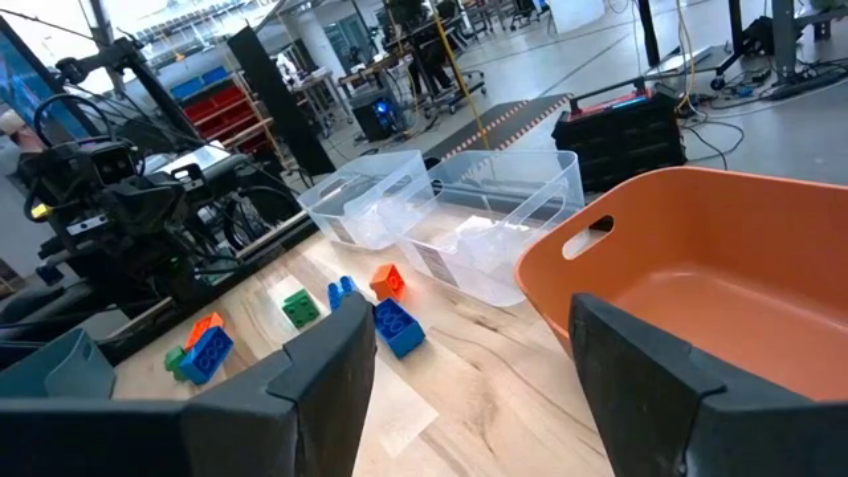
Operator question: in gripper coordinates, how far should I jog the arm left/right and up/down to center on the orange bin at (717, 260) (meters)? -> Right 0.188 m; down 0.060 m.
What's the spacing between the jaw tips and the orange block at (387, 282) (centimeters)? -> 34.4 cm.
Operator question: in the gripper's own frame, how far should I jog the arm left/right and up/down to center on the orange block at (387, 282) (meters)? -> Left 0.055 m; down 0.142 m.
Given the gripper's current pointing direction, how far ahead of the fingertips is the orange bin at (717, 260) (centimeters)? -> 17.6 cm.
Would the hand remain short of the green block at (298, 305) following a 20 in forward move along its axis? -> Nope.
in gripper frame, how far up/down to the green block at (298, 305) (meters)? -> Down 0.187 m.
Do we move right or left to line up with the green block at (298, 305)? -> Left.
